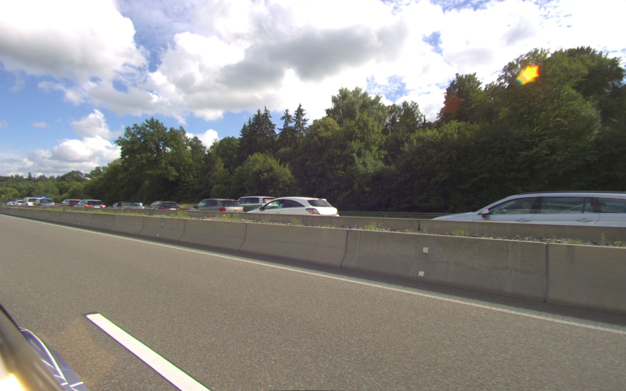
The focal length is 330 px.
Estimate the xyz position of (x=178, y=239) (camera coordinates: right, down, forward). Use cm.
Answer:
(-457, 155, 1150)

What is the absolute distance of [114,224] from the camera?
52.6ft

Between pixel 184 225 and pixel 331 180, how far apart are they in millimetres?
31939

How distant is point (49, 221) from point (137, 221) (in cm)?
1598

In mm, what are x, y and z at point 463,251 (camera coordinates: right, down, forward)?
(2575, 910, 5377)

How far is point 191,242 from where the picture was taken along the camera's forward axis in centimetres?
1087

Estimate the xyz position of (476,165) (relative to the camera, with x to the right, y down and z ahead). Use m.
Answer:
(15.82, -2.63, 30.48)

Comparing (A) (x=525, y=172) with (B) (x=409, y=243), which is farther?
(A) (x=525, y=172)

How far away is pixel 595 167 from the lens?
2610cm

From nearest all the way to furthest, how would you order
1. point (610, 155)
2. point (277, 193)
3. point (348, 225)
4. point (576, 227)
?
point (576, 227), point (348, 225), point (610, 155), point (277, 193)

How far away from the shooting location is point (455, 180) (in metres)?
32.2

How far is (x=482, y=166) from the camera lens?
30.3m

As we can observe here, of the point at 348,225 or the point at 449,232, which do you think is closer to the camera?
the point at 449,232

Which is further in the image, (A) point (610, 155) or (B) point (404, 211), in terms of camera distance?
(B) point (404, 211)

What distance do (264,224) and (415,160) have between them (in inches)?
1148

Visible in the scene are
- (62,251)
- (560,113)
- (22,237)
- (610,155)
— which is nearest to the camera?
(62,251)

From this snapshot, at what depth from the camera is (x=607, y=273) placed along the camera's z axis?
4.23 metres

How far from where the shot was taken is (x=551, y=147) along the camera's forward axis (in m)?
28.0

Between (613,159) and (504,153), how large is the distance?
7386 millimetres

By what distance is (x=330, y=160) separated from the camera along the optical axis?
4179 centimetres

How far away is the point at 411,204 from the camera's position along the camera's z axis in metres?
35.3

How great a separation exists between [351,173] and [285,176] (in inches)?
530

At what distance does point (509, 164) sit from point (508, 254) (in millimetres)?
28824
